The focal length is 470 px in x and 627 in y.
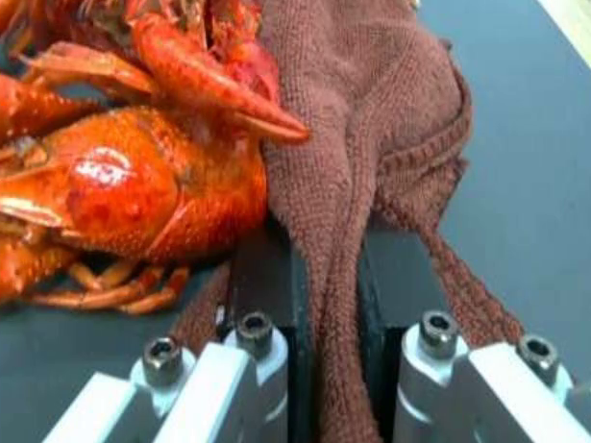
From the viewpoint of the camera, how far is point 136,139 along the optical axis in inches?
4.18

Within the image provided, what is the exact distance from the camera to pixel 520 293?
17.5 centimetres

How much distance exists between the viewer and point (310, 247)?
0.358ft

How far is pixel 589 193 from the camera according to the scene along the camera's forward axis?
24.2 centimetres

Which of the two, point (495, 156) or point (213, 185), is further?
point (495, 156)

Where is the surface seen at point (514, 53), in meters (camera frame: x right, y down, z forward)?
(0.137, -0.079, 0.296)

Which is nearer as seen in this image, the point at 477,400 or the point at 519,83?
the point at 477,400

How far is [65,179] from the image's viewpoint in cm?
9.9

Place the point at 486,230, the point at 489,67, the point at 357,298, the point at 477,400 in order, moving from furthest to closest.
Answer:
the point at 489,67
the point at 486,230
the point at 357,298
the point at 477,400

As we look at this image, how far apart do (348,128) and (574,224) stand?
0.146 meters

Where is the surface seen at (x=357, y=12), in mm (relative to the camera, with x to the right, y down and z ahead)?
(19, -49, 148)

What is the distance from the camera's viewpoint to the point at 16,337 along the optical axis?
0.378 feet

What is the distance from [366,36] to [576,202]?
14.8 cm

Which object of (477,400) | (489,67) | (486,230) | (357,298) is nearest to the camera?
(477,400)

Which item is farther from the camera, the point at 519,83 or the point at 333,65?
the point at 519,83

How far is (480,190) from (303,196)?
4.53 inches

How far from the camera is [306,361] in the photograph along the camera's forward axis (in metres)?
0.097

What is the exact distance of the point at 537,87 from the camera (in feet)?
0.930

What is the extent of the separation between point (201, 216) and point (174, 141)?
1.5 cm

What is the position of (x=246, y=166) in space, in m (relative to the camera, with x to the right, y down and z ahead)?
(-0.012, -0.010, 0.115)

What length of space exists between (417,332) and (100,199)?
0.068m

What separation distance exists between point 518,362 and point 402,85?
7.9 centimetres

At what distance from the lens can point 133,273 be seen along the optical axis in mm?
119
